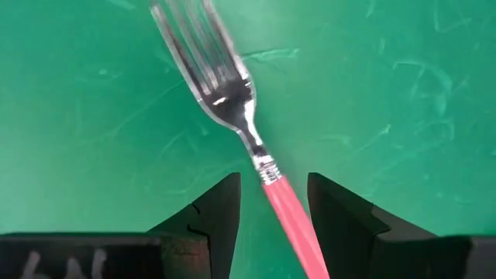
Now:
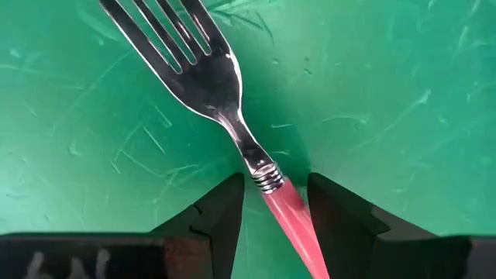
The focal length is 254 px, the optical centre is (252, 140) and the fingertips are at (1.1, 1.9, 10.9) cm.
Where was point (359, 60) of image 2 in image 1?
[343, 99]
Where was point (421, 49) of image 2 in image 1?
[386, 96]
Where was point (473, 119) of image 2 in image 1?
[419, 147]
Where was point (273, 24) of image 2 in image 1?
[289, 69]
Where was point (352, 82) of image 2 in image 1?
[338, 114]
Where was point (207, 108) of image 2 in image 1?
[227, 119]
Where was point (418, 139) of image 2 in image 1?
[381, 158]
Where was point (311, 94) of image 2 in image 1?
[309, 120]
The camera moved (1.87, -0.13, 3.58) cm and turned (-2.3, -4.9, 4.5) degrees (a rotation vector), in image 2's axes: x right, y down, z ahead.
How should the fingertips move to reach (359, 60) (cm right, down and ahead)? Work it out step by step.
In image 1: (343, 99)
Lens distortion: small
Corrected for the turn = (343, 99) rotated by (2.3, 4.9, -4.5) degrees = (365, 79)
Parallax in y = 79 − 60 = 19 px
Pixels from centre = 79 − 140 = -61 px
Depth = (focal length × move down − pixels from centre × move ahead) / parallax = (254 × (-0.13) − (-61) × 3.58) / 19 = (-33.02 − (-218.38)) / 19 = 185.36 / 19 = 9.8 cm
Right of the camera = (x − centre x) × depth / focal length = (359 − 252) × 9.8 / 254 = 4.1 cm
Down from the camera = (y − centre y) × depth / focal length = (60 − 140) × 9.8 / 254 = -3.1 cm
From the fingertips = (right, down, depth) − fingertips = (4.1, -3.1, 9.8) − (1.1, 1.9, 10.9) = (3.0, -5.0, -1.1) cm
Between the fingers? no
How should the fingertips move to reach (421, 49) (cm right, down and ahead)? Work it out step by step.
In image 1: (386, 96)
Lens distortion: small
Corrected for the turn = (386, 96) rotated by (2.3, 4.9, -4.5) degrees = (412, 71)
Parallax in y = 71 − 49 = 22 px
Pixels from centre = 71 − 140 = -69 px
Depth = (focal length × move down − pixels from centre × move ahead) / parallax = (254 × (-0.13) − (-69) × 3.58) / 22 = (-33.02 − (-247.02)) / 22 = 214 / 22 = 9.7 cm
Right of the camera = (x − centre x) × depth / focal length = (421 − 252) × 9.7 / 254 = 6.5 cm
Down from the camera = (y − centre y) × depth / focal length = (49 − 140) × 9.7 / 254 = -3.5 cm
From the fingertips = (right, down, depth) − fingertips = (6.5, -3.5, 9.7) − (1.1, 1.9, 10.9) = (5.4, -5.4, -1.2) cm
Between the fingers? no
